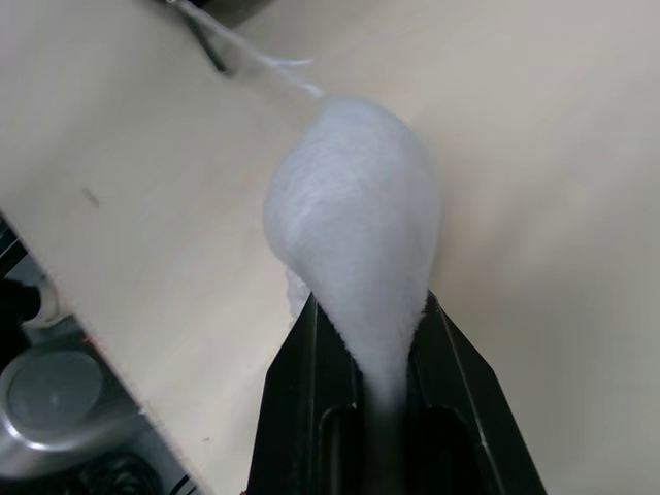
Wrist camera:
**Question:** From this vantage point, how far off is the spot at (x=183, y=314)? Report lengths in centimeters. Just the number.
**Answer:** 15.4

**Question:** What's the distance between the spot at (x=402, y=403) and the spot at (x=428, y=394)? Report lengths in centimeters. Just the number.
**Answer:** 0.6

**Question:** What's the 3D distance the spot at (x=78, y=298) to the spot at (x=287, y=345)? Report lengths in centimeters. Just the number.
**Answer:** 15.4

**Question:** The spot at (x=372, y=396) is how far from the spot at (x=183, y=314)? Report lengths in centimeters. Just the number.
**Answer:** 11.1

